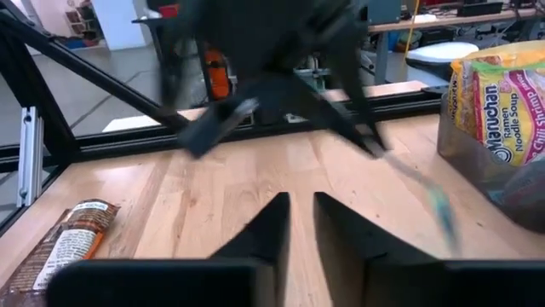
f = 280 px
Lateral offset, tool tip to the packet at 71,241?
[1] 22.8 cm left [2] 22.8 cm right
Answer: 1
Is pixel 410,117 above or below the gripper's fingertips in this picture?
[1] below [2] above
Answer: 2
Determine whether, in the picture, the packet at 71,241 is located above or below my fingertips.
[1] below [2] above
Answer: 1
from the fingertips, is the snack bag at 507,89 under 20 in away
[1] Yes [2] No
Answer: 1
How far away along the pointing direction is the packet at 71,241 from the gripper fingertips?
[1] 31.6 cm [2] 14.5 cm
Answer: 2
